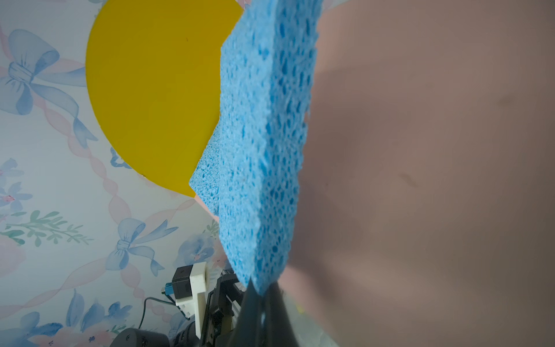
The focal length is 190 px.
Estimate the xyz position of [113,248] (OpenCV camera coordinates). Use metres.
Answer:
(-0.394, 0.185, 0.515)

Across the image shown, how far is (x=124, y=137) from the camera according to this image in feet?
0.574

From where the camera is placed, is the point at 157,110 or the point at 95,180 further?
the point at 95,180

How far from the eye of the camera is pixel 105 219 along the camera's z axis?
48.8cm

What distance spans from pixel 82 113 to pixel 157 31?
0.391 meters

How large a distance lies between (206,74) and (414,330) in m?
0.231

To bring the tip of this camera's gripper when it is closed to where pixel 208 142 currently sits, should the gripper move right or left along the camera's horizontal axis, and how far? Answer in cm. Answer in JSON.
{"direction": "left", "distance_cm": 5.9}

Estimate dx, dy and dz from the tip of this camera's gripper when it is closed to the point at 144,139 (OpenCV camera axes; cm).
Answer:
(-11.0, -8.1, 9.0)

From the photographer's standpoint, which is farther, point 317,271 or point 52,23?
point 52,23

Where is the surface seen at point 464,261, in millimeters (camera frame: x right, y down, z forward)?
(71, 29, 68)

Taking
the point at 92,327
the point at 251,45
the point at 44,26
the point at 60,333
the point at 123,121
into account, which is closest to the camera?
the point at 251,45

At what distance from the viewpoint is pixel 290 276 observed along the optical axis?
0.111 metres

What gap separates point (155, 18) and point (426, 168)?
0.221 metres

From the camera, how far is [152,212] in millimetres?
553

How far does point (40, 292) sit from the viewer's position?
448mm

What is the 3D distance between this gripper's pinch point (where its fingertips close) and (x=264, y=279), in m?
0.020

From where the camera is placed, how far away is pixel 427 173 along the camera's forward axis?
8.0 cm

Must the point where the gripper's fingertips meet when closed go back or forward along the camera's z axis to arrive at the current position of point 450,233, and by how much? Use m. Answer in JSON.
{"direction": "back", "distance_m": 0.022}

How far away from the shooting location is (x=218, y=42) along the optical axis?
20.3 cm

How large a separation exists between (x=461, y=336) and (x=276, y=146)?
85mm

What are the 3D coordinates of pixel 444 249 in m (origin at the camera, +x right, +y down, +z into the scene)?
(0.068, 0.026, 0.072)

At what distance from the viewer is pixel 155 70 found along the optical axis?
0.177 meters

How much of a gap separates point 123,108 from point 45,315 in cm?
62.5

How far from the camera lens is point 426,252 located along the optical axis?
75 millimetres

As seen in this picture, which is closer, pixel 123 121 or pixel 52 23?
pixel 123 121

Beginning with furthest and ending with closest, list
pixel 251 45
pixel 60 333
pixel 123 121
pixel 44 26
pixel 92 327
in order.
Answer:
pixel 92 327 > pixel 60 333 > pixel 44 26 > pixel 123 121 > pixel 251 45

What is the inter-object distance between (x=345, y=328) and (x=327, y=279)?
1.9 centimetres
